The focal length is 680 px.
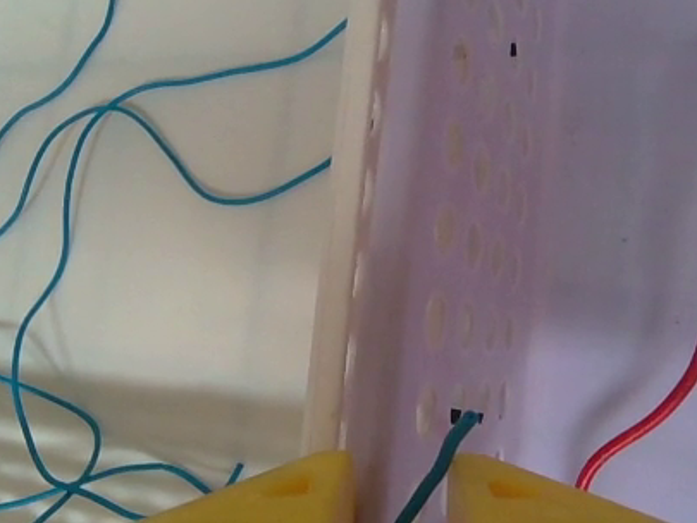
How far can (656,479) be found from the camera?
0.148 meters

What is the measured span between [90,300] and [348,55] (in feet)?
0.512

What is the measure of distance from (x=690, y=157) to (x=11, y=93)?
0.781 feet

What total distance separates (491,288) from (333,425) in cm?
5.5

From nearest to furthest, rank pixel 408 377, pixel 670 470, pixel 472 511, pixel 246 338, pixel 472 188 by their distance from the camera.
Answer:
pixel 472 511 < pixel 408 377 < pixel 472 188 < pixel 670 470 < pixel 246 338

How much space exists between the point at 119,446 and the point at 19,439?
4.3 cm

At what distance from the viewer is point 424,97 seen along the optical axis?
4.17 inches

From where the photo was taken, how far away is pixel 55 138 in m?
0.248

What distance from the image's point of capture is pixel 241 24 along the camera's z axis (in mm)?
219

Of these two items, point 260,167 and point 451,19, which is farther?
point 260,167

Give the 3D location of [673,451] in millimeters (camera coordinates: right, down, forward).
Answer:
(72, 42, 147)

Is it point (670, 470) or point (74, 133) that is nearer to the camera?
point (670, 470)

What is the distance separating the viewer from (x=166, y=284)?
21.7 cm

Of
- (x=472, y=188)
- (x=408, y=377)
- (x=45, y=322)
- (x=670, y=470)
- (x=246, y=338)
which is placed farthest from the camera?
(x=45, y=322)

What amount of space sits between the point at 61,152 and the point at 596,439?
0.657 ft

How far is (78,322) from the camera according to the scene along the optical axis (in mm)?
230

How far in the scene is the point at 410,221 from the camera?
103 millimetres

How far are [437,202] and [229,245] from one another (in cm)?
10.9

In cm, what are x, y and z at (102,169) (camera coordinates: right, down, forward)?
(-8.3, -3.2, 23.6)

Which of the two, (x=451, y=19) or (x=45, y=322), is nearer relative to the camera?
(x=451, y=19)

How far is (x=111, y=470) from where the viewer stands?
0.709 ft

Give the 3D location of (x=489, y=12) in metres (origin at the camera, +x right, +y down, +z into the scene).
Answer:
(0.028, -0.049, 0.130)

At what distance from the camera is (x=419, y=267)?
106mm
